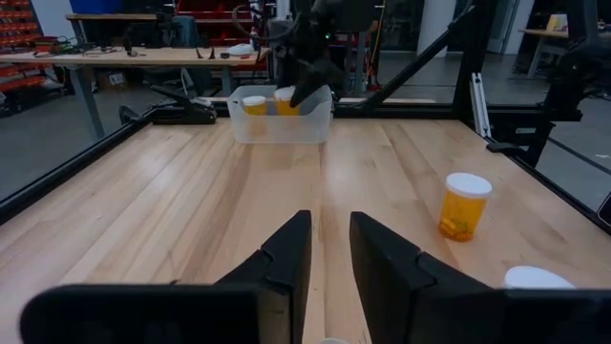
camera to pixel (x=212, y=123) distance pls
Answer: 27.7 in
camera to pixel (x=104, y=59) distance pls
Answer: 81.3 in
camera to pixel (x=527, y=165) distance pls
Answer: 20.4 in
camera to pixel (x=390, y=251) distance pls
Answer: 2.9 in
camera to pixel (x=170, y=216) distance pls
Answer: 15.3 in
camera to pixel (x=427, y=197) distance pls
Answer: 17.1 in
